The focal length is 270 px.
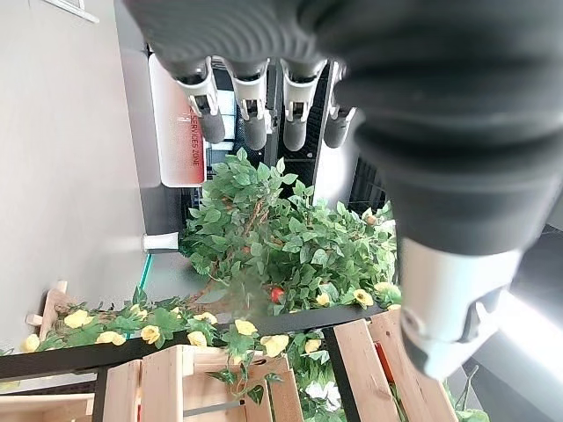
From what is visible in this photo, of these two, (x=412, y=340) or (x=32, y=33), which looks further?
(x=32, y=33)

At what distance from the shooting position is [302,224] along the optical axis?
1.462 m

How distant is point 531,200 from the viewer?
70 millimetres

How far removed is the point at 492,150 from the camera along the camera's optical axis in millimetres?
64

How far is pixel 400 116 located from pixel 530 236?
0.052 metres

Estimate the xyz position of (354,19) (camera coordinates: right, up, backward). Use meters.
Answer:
(0.016, 0.048, -0.064)

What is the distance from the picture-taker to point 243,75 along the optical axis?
140 mm

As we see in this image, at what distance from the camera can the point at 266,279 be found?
1.184m

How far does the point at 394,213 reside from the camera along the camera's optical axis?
0.297ft

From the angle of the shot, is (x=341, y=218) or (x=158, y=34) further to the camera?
(x=341, y=218)

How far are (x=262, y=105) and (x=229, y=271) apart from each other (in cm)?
114.0

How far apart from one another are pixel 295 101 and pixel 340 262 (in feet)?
3.549

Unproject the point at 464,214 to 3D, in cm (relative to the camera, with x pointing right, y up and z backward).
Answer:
(4.7, 0.3, -7.3)

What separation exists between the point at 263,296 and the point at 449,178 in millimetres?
1111

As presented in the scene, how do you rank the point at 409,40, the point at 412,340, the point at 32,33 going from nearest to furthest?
the point at 409,40 < the point at 412,340 < the point at 32,33

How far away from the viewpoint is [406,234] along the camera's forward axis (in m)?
0.089

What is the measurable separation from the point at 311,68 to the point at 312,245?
110.4 cm

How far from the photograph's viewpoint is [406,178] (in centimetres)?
7.7

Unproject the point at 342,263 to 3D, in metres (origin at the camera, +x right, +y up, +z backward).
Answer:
(0.240, -0.161, -1.198)

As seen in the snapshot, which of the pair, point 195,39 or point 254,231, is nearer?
point 195,39

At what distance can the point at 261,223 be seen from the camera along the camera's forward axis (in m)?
1.390

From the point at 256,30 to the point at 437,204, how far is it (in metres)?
0.071

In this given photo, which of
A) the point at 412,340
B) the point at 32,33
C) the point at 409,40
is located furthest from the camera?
the point at 32,33
